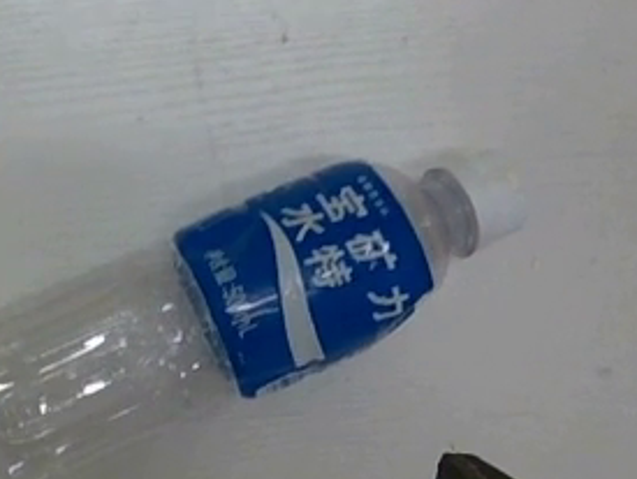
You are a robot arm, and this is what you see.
depth at the blue-label bottle at [230, 327] - 27.2 cm
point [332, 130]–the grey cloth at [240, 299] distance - No grey cloth in this image
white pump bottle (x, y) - Not visible
point [207, 438] → point [165, 392] length - 2.4 cm
